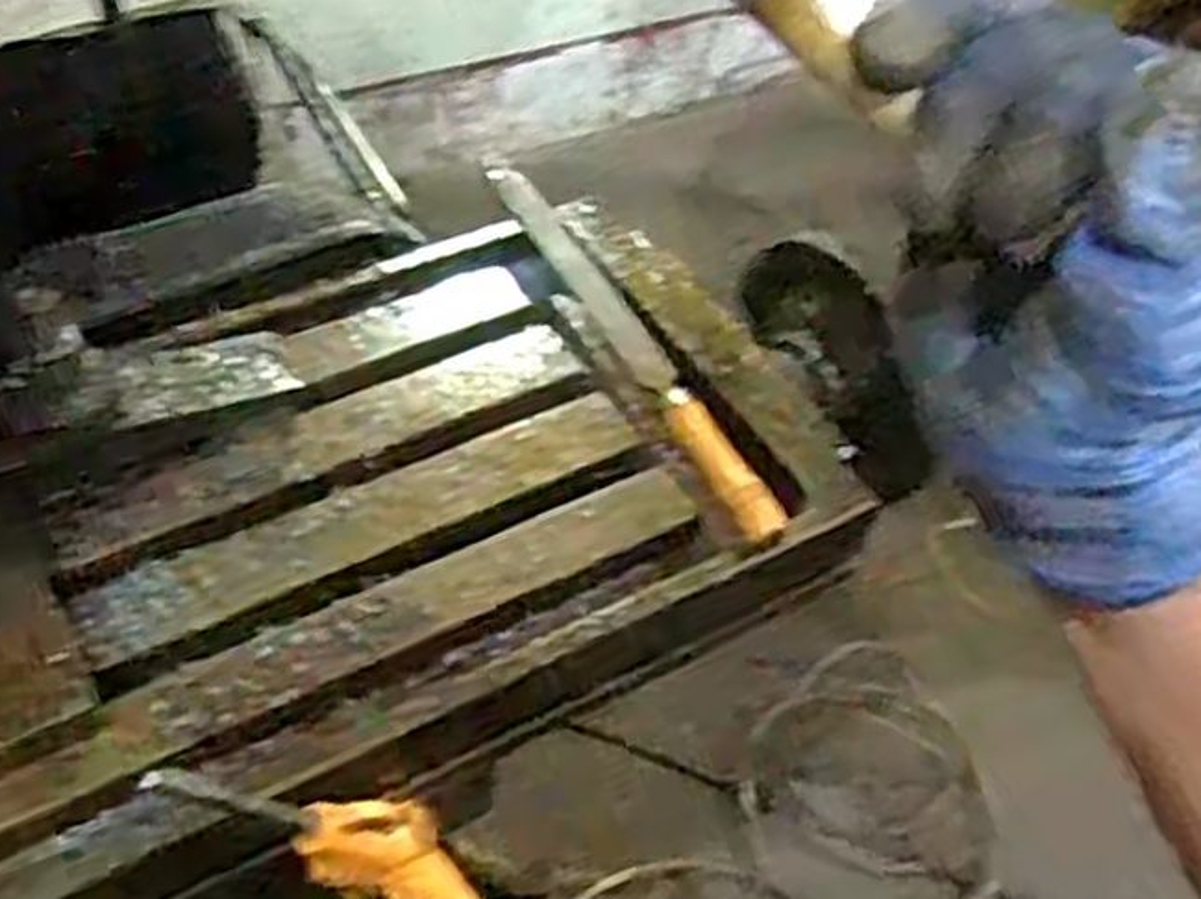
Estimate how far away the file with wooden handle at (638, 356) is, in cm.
63.3
